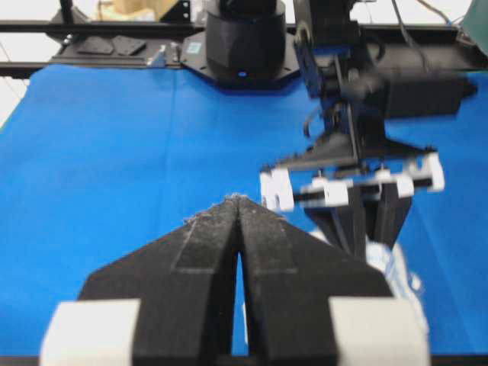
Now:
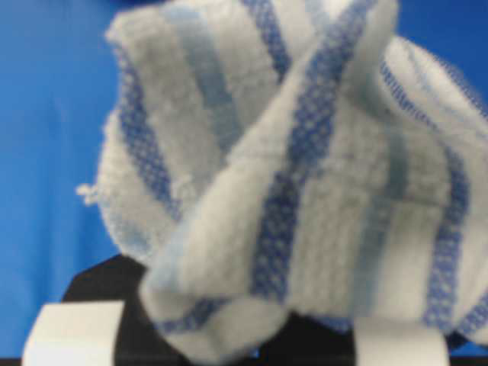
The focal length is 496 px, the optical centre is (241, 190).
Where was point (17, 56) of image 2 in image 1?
[133, 128]
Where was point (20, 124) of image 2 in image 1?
[131, 169]
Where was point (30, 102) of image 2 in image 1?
[139, 157]
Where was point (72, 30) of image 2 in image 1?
[174, 116]
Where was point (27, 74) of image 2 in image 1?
[139, 139]
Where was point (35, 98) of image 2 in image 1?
[144, 155]
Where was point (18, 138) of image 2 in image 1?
[129, 177]
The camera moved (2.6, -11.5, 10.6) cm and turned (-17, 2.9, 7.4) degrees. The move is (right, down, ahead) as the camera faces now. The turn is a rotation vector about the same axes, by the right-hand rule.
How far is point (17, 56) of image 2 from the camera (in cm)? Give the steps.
Same point in image 1: (133, 128)
Lens distortion: small
With the camera's turn undone = (133, 128) rotated by (17, -2.9, -7.4) degrees = (78, -15)
Disparity in y = -15 - 56 = -71 px
Pixels from centre = -15 - 190 = -205 px
Depth = (focal length · move down - pixels from centre · move ahead) / disparity = (496 · (-11.5) - (-205) · 10.6) / (-71) = (-5704 - (-2173)) / (-71) = -3531 / (-71) = 49.7 cm
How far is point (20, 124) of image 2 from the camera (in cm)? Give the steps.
Same point in image 1: (131, 169)
Lens distortion: small
With the camera's turn undone = (131, 169) rotated by (17, -2.9, -7.4) degrees = (85, 32)
Disparity in y = 32 - 124 = -92 px
Pixels from centre = 32 - 190 = -158 px
Depth = (focal length · move down - pixels from centre · move ahead) / disparity = (496 · (-11.5) - (-158) · 10.6) / (-92) = (-5704 - (-1674.8)) / (-92) = -4029.2 / (-92) = 43.8 cm
